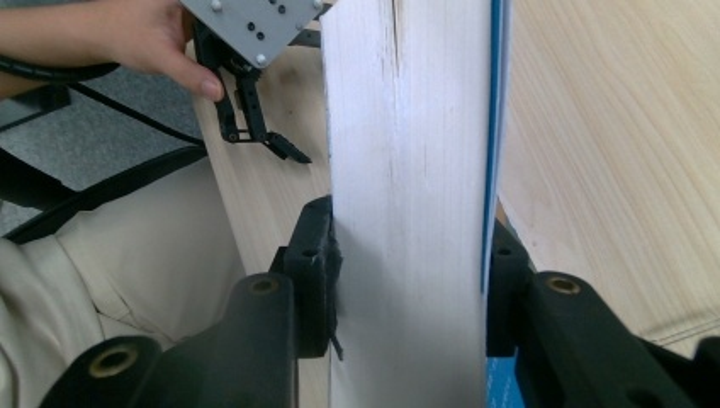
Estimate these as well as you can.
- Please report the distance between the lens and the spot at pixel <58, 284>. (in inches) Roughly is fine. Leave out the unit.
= 15
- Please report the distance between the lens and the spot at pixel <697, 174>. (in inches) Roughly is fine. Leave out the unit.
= 12
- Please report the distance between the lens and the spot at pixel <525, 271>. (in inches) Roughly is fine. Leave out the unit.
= 3
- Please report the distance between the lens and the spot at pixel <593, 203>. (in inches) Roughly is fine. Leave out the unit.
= 12
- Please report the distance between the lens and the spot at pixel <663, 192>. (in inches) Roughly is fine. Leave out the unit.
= 12
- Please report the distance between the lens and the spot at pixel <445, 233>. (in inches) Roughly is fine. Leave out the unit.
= 3
